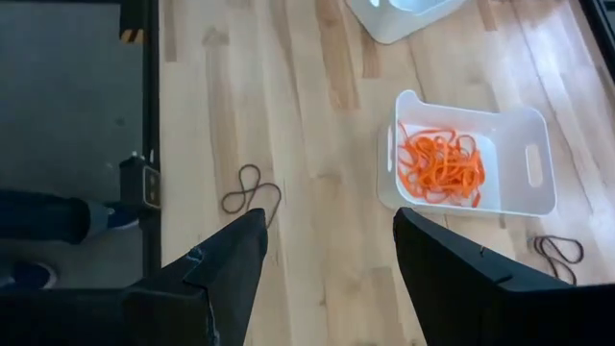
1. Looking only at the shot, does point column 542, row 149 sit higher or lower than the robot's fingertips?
higher
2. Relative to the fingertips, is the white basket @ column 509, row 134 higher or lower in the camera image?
higher
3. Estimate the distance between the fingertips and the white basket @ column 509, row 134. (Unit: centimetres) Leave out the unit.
42.1
